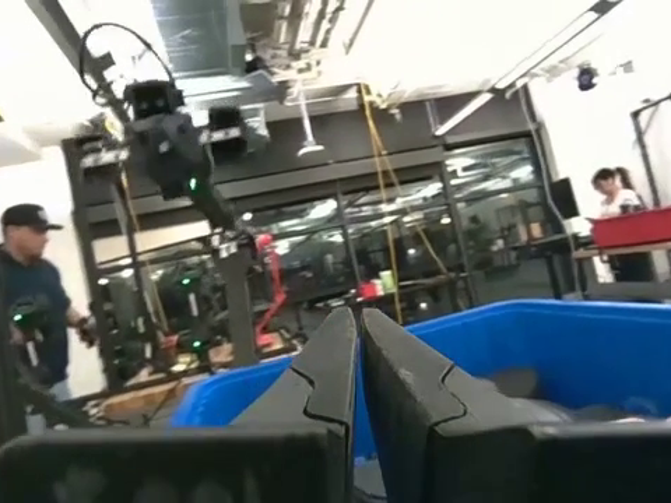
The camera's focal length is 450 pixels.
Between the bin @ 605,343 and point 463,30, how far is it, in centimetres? 479.8
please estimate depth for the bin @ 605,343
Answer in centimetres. 45.8
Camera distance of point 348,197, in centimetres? 562.8
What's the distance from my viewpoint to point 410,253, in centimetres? 561.8
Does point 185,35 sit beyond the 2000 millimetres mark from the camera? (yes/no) yes
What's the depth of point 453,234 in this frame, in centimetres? 569.1
